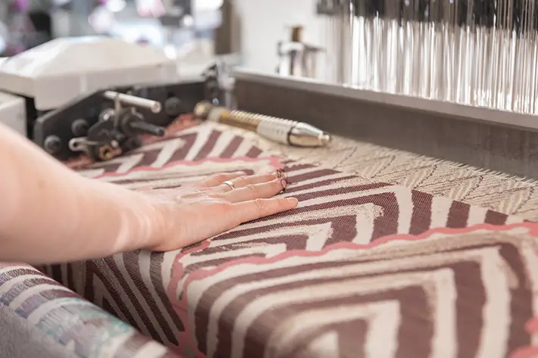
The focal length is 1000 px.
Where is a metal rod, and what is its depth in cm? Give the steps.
Pixel: (133, 101)
Edge pixels: (103, 93), (161, 107)
Apparent span = sqrt((161 - 103)^2 + (107 - 93)^2) = 60 px
Real span ≈ 8.2 cm
Depth = focal length * real span / apparent span = 1000 * 8.2 / 60 = 136.7 cm
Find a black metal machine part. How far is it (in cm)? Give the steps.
Pixel: (109, 129)
Edge pixels: (33, 140), (206, 94)
Apparent span = sqrt((206 - 33)^2 + (140 - 94)^2) = 179 px
Real span ≈ 24.4 cm
Depth = focal length * real span / apparent span = 1000 * 24.4 / 179 = 136.3 cm
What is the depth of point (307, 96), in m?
1.433
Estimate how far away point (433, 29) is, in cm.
128.6
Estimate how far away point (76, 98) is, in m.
1.403
